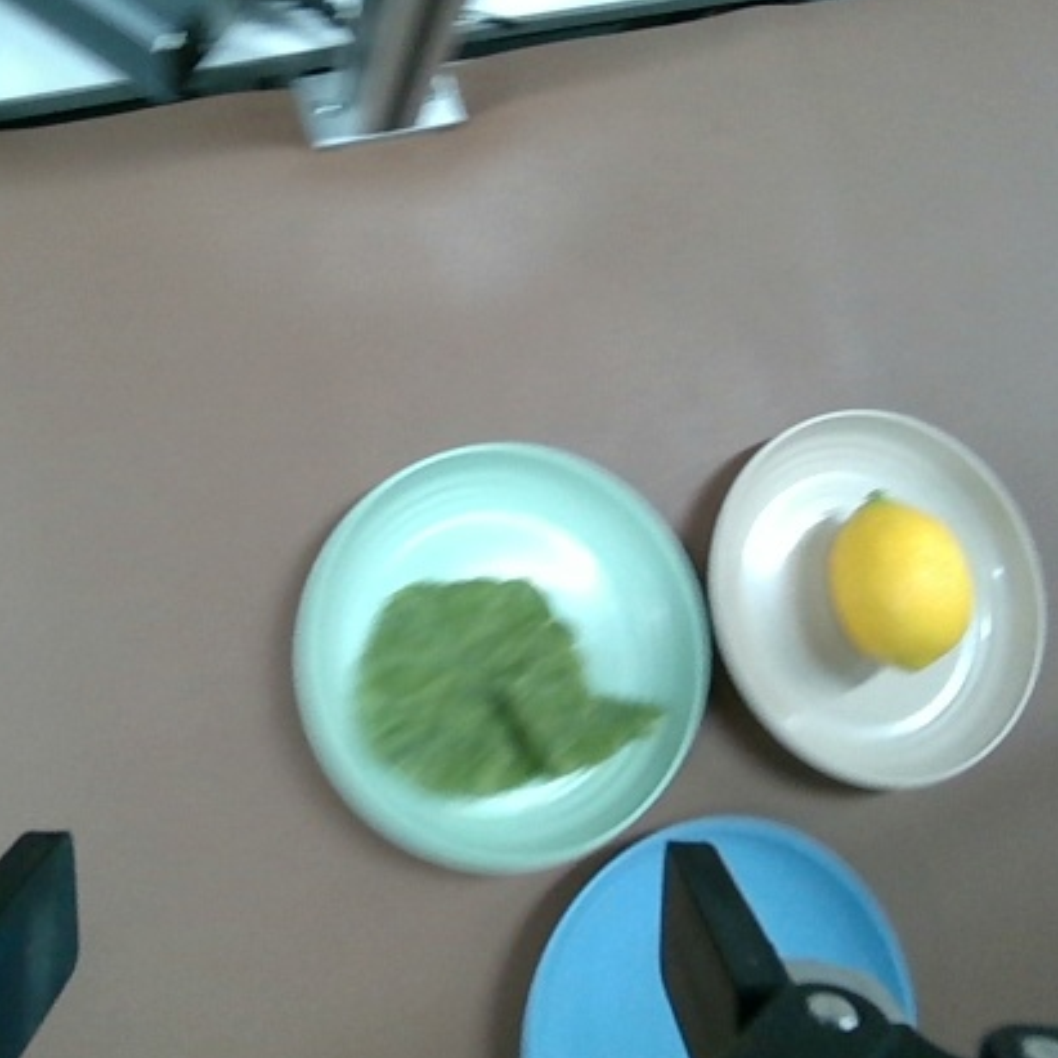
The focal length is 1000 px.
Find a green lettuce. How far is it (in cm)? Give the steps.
Pixel: (480, 704)
Opposite edges: (388, 603), (559, 774)
Size in the image = sqrt((559 - 388)^2 + (774 - 603)^2) = 242 px
Actual size: about 11.4 cm
Depth = focal length * actual size / size in the image = 1000 * 11.4 / 242 = 47.1 cm
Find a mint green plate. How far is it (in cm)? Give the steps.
Pixel: (490, 510)
Opposite edges: (501, 444), (501, 871)
Size in the image = 871 - 444 = 427 px
Actual size: about 20.5 cm
Depth = focal length * actual size / size in the image = 1000 * 20.5 / 427 = 48.0 cm
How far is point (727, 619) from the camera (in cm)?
51.5
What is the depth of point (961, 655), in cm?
55.2
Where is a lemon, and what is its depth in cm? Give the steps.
Pixel: (902, 583)
Opposite edges: (866, 652), (934, 516)
Size in the image = sqrt((934 - 866)^2 + (652 - 516)^2) = 152 px
Actual size: about 8.0 cm
Depth = focal length * actual size / size in the image = 1000 * 8.0 / 152 = 52.6 cm
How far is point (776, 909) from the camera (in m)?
0.493
